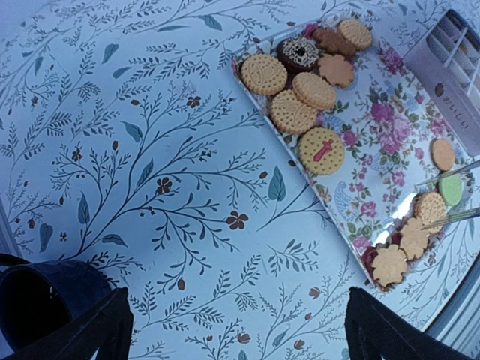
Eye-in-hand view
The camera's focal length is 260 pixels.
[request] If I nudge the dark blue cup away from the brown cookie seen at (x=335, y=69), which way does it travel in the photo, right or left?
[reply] left
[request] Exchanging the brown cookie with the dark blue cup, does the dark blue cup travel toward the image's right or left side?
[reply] right
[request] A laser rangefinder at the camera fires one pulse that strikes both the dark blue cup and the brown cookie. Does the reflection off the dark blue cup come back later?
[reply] no
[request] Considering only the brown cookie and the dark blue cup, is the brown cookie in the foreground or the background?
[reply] the background
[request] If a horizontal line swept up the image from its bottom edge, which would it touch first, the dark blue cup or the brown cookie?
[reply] the dark blue cup
